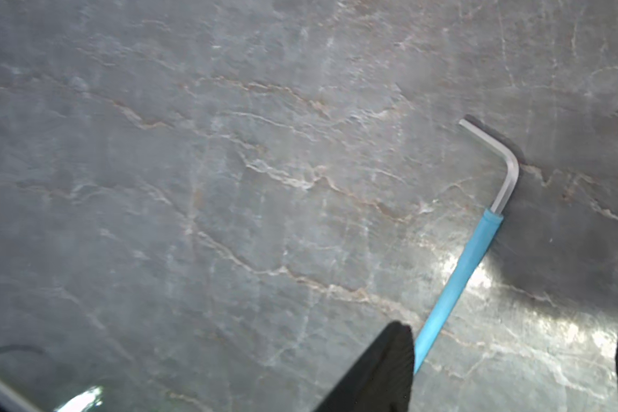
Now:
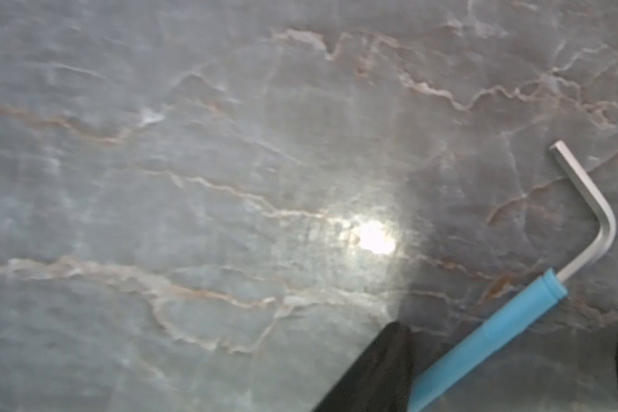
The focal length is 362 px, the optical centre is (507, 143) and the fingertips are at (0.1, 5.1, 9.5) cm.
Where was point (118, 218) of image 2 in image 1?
[395, 270]
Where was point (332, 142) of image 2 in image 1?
[538, 242]
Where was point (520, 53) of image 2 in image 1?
out of view
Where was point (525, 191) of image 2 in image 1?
out of view
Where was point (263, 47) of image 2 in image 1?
[501, 173]
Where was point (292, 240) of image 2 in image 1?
[502, 305]
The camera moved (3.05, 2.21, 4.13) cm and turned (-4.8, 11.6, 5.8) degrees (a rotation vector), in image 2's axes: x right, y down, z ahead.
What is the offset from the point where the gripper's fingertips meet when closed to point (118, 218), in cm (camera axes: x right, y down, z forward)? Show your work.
Match in image 1: (395, 270)
Lens distortion: small
Corrected for the turn = (395, 270) rotated by (4.8, -11.6, -5.8) degrees = (326, 261)
Shift in x = 326 - 118 = 208 px
Pixels from centre = 326 - 507 = -181 px
Depth = (focal length * move right - pixels from centre * move ahead) / shift = (362 * 3.05 - (-181) * 4.13) / 208 = (1104.1 - (-747.53)) / 208 = 1851.63 / 208 = 8.9 cm
Right of the camera = (x - centre x) * depth / focal length = (118 - 507) * 8.9 / 362 = -9.6 cm
Down from the camera = (y - centre y) * depth / focal length = (218 - 143) * 8.9 / 362 = 1.8 cm
From the fingertips = (right, down, depth) - fingertips = (-9.6, 1.8, 8.9) - (0.1, 5.1, 9.5) = (-9.7, -3.3, -0.6) cm
Is that point where the fingertips would close? no
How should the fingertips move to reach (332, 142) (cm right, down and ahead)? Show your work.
Match in image 1: (538, 242)
Lens distortion: small
Corrected for the turn = (538, 242) rotated by (4.8, -11.6, -5.8) degrees = (473, 210)
Shift in x = 473 - 332 = 141 px
Pixels from centre = 473 - 507 = -34 px
Depth = (focal length * move right - pixels from centre * move ahead) / shift = (362 * 3.05 - (-34) * 4.13) / 141 = (1104.1 - (-140.42)) / 141 = 1244.52 / 141 = 8.8 cm
Right of the camera = (x - centre x) * depth / focal length = (332 - 507) * 8.8 / 362 = -4.3 cm
Down from the camera = (y - centre y) * depth / focal length = (142 - 143) * 8.8 / 362 = 0.0 cm
From the fingertips = (right, down, depth) - fingertips = (-4.3, 0.0, 8.8) - (0.1, 5.1, 9.5) = (-4.4, -5.1, -0.7) cm
Is that point where the fingertips would close? no
